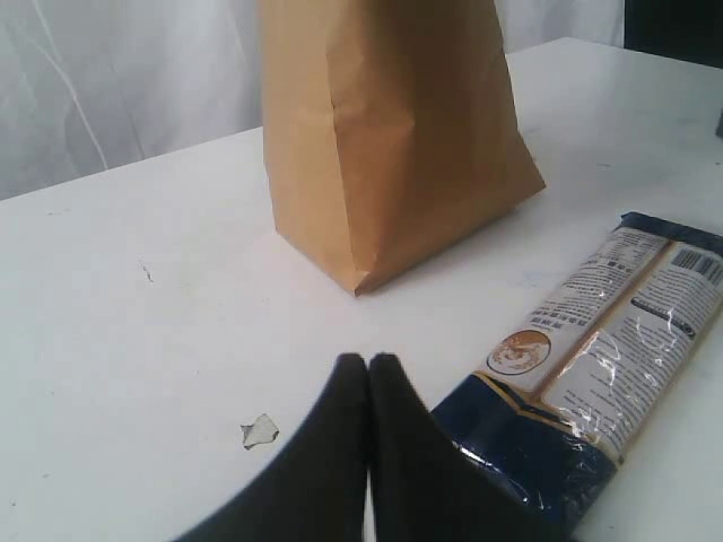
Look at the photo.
i need the depth for pixel (697, 18)
Measure in inches. Roughly is fine. Digits only.
=> 36
Tell me the distance from the viewpoint to pixel (407, 156). Measure in inches. Roughly is fine. Digits only.
=> 14
Estimate depth: pixel (590, 309). Measure in inches. Roughly is fine. Digits only.
=> 14
